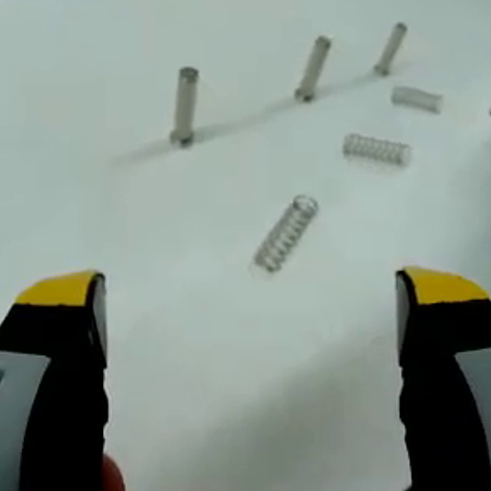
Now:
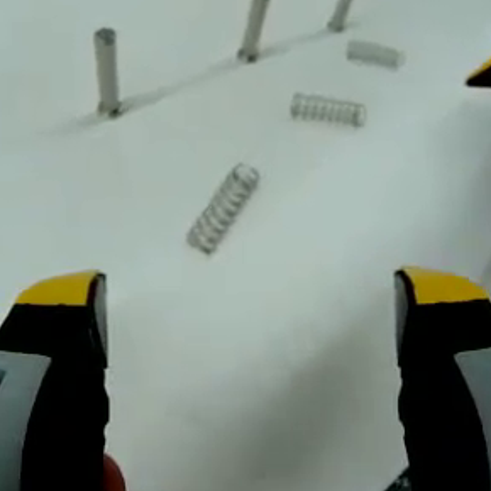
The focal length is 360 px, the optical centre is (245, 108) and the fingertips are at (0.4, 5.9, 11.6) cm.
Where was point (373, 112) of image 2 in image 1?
[416, 152]
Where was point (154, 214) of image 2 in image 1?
[223, 237]
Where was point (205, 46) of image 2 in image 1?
[267, 83]
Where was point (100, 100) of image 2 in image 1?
[173, 129]
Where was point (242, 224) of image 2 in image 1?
[302, 248]
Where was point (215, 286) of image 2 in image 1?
[274, 305]
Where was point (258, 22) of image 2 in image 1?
[316, 68]
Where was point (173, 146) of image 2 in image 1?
[240, 176]
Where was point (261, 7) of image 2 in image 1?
[321, 55]
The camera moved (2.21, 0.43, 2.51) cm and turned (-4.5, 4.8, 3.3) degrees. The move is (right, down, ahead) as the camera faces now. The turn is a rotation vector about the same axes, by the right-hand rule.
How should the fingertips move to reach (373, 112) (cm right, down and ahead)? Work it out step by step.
In image 1: (416, 152)
Lens distortion: too large to triangulate
Depth by eye ~ 26.5 cm
Right of the camera ~ 9.9 cm
Down from the camera ~ 0.4 cm
From the fingertips = (right, down, depth) - fingertips = (9.9, 0.4, 26.5) - (0.4, 5.9, 11.6) = (9.5, -5.5, 14.9) cm
Would closing now pinch that exact spot? no
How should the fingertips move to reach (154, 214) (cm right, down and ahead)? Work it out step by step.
In image 1: (223, 237)
Lens distortion: too large to triangulate
Depth by eye ~ 17.6 cm
Right of the camera ~ -4.7 cm
Down from the camera ~ 5.5 cm
From the fingertips = (right, down, depth) - fingertips = (-4.7, 5.5, 17.6) - (0.4, 5.9, 11.6) = (-5.1, -0.4, 6.0) cm
Would closing now pinch that exact spot? no
